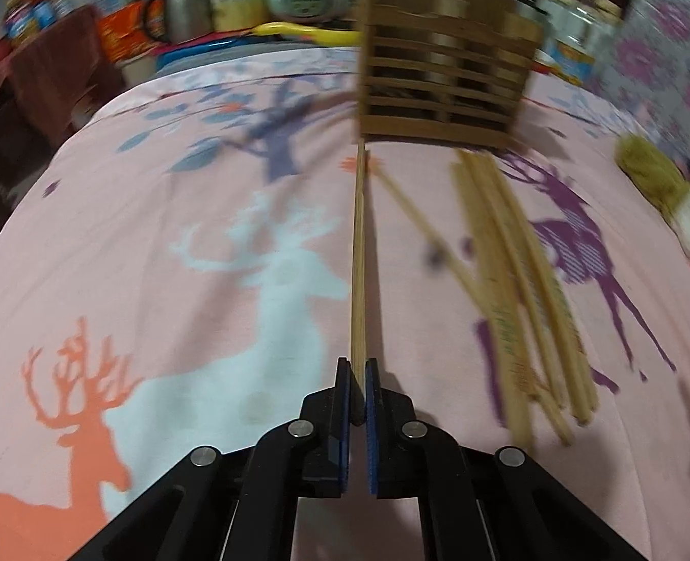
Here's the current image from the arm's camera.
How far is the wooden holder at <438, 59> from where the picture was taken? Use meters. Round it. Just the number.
0.19
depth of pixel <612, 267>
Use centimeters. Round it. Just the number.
18
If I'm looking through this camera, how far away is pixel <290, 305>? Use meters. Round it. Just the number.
0.15
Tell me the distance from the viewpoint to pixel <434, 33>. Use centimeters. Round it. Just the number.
17
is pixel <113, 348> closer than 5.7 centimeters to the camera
No
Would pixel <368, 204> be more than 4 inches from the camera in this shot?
Yes
